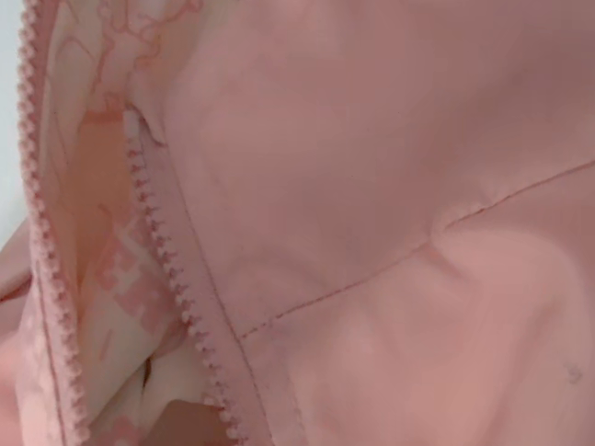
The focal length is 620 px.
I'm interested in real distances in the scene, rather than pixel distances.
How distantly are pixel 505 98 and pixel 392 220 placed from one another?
1.54 inches

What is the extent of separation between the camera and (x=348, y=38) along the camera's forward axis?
17.4cm

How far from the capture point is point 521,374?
150mm

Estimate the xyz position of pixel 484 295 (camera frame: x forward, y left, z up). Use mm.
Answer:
(156, -44, -18)

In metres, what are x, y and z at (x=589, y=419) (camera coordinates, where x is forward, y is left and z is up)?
(0.142, -0.064, -0.042)

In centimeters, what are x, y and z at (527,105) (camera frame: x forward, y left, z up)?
(17.0, -5.5, 2.5)

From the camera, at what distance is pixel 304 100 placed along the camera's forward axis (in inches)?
6.73

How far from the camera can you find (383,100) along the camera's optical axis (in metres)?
0.172

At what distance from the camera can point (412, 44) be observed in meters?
0.174

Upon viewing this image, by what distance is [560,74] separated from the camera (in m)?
0.171

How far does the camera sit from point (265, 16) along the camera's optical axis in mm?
174

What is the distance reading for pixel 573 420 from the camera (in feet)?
0.466

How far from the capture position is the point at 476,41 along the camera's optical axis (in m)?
0.174
